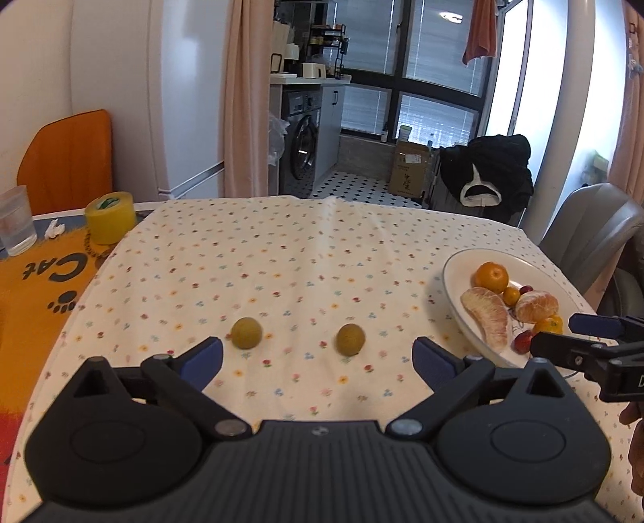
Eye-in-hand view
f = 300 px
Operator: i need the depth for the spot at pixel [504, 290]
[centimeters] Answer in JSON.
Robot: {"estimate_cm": 31.5}
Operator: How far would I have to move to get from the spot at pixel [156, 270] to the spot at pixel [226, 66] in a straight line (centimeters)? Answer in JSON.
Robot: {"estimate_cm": 94.6}
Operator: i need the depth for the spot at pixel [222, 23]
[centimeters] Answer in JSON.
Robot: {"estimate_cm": 74.5}
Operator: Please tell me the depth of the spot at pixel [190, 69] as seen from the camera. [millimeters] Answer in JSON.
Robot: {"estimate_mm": 717}
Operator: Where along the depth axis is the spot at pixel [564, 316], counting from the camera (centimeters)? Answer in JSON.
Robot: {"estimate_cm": 27.7}
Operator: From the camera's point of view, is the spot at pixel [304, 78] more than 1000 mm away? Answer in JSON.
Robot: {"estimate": true}
